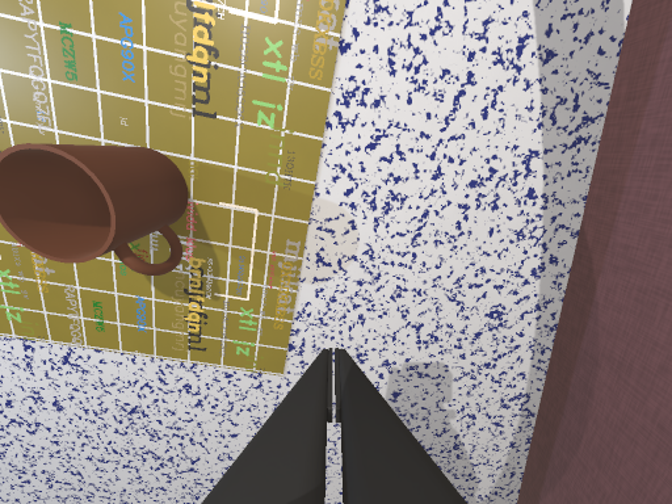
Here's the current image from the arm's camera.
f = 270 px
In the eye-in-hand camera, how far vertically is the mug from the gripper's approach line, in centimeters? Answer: 2.5 cm up
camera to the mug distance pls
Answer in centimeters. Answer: approx. 23.2 cm
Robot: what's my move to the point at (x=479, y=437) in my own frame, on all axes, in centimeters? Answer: 21.3 cm right, 31.9 cm down, 21.8 cm forward
